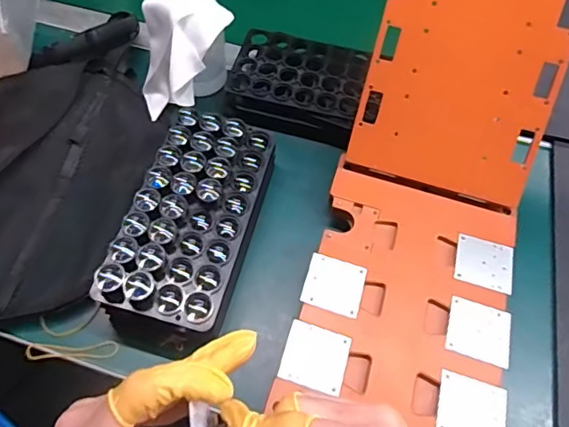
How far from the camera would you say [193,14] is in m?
0.475

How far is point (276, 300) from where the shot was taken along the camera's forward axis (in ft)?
1.521

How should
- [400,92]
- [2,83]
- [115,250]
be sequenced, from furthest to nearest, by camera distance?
1. [2,83]
2. [400,92]
3. [115,250]

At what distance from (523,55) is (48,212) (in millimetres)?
456

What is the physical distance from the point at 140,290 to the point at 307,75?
27.9 cm

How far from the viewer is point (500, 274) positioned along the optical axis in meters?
0.445

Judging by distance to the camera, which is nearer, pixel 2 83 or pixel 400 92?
pixel 400 92

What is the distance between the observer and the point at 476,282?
44.2 centimetres

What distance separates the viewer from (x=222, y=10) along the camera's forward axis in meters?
0.486

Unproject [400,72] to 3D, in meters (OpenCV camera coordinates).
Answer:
(0.105, -0.129, 0.445)

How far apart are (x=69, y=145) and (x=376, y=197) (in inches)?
12.17

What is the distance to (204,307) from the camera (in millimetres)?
407

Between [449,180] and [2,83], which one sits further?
[2,83]

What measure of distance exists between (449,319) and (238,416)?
8.52 inches

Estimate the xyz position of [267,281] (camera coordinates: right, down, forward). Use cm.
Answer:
(-1.6, 5.8, 47.0)

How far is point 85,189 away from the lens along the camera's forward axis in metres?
0.495

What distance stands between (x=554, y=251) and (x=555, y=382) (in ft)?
0.379

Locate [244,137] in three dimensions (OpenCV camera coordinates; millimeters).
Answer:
(-39, -74, 475)

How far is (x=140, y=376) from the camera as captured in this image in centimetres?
25.3

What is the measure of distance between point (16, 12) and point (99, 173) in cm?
19.3

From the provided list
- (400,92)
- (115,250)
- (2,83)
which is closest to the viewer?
(115,250)

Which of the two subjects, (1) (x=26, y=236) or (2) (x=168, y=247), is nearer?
(2) (x=168, y=247)

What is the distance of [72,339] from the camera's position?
446 millimetres
